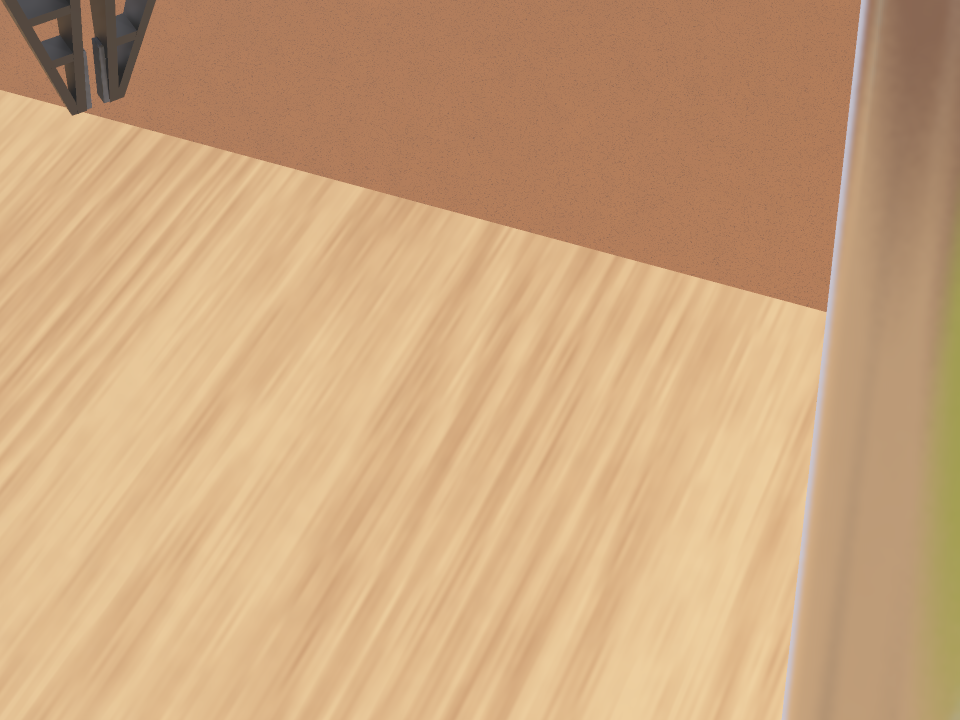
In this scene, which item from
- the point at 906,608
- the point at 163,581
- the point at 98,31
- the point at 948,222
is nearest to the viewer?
the point at 948,222

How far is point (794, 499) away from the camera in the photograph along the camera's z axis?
0.82m

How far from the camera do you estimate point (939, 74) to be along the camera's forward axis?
7.02 inches

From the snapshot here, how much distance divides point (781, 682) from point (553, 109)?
1.83 m

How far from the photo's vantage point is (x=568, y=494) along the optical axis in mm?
823

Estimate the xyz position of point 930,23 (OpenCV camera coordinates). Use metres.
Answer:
(0.038, -0.028, 0.177)

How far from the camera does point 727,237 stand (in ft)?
7.75

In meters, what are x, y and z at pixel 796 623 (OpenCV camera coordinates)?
(0.036, 0.030, 0.239)

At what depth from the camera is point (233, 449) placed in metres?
0.84

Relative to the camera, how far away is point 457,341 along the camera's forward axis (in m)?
0.89

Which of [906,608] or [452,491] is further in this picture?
[452,491]

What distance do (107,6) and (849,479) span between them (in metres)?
0.36

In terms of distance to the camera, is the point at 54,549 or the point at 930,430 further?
the point at 54,549

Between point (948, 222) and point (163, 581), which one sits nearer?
point (948, 222)

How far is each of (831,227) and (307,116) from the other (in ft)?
2.06

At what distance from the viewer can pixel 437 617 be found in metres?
0.78

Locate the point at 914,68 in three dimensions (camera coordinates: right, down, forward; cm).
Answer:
(3.7, -2.5, 18.1)

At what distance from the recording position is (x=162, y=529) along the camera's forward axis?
804mm

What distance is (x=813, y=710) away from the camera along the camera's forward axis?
235 mm

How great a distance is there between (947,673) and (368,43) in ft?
8.06

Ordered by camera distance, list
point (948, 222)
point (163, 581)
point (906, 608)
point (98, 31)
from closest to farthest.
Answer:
point (948, 222), point (906, 608), point (98, 31), point (163, 581)

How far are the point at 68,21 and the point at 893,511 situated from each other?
37.3 centimetres
